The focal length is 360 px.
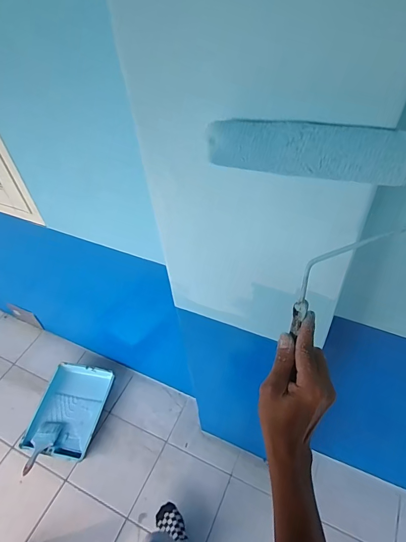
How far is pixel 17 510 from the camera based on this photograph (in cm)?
136.2

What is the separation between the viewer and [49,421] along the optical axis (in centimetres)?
155.4

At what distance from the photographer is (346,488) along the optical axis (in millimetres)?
1360

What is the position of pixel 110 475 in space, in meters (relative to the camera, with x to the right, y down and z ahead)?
(-0.380, 0.836, 1.462)

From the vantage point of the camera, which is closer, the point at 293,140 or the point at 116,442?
the point at 293,140

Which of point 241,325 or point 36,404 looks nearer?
point 241,325

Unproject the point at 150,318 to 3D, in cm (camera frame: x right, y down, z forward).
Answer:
(-26.3, 23.8, 177.6)

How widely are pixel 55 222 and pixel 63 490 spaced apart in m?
1.060

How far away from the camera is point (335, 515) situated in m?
1.337

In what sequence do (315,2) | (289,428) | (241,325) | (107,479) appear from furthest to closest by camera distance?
(107,479) → (241,325) → (315,2) → (289,428)

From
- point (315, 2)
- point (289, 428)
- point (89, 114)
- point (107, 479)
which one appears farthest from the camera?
point (107, 479)

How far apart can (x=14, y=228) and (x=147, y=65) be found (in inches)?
69.86

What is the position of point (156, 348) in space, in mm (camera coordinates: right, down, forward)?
(-225, 376, 1738)

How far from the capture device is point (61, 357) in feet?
5.949

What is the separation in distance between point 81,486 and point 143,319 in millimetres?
742

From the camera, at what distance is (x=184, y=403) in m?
1.632

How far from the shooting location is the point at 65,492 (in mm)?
1413

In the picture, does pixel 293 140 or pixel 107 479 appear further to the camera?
pixel 107 479

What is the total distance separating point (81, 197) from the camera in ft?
3.789

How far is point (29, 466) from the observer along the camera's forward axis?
1404 mm

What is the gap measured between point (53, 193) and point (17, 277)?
1106 mm

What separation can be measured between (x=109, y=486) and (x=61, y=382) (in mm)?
497

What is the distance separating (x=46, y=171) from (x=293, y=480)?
1.036 metres
